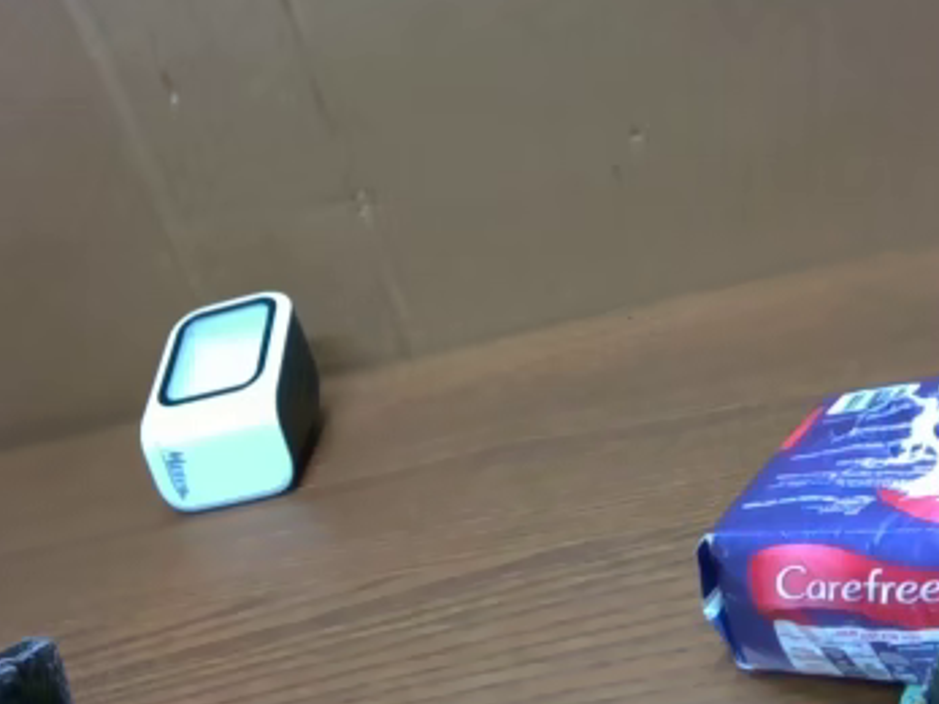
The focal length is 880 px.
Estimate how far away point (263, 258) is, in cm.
64.9
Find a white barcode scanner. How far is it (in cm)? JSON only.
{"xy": [231, 415], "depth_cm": 51.7}
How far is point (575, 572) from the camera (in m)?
0.391
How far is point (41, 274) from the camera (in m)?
0.675
